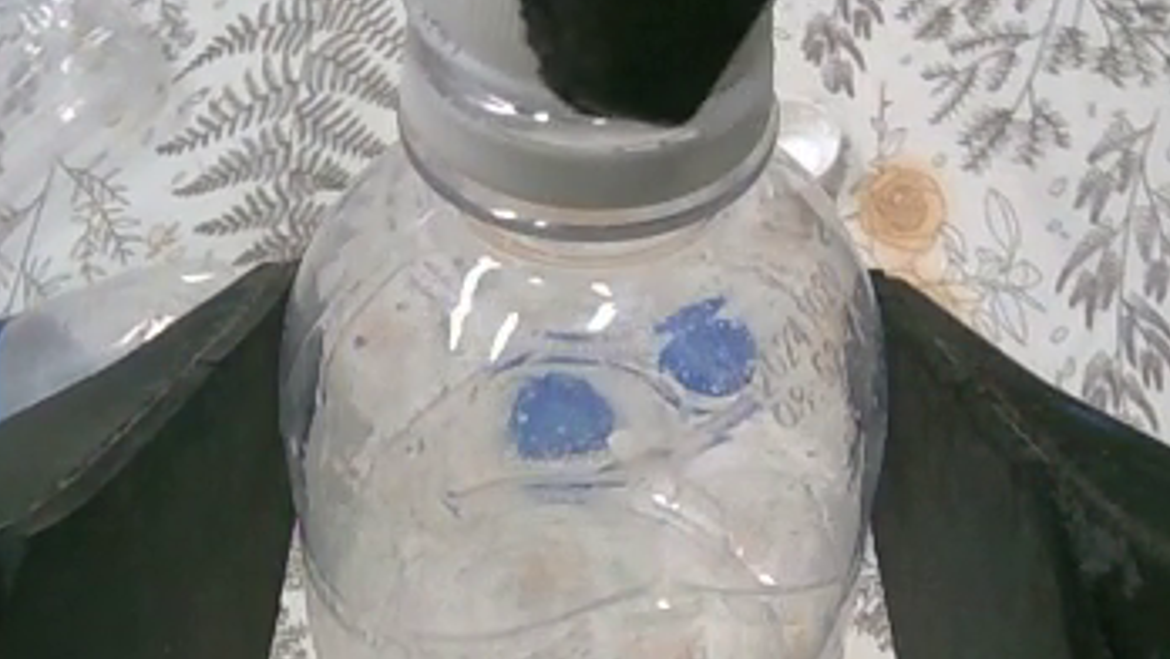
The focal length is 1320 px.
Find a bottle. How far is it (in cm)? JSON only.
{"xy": [583, 388], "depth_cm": 11.1}
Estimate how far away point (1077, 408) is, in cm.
10.2
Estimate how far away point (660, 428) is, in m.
0.11
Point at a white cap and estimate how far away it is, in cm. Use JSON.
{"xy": [479, 109], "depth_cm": 10.2}
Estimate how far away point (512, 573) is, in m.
0.12
